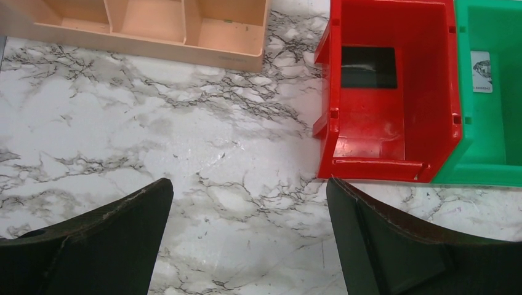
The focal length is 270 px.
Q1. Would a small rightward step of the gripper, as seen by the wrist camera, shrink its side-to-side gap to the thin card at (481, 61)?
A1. Yes.

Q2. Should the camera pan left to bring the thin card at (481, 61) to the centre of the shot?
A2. No.

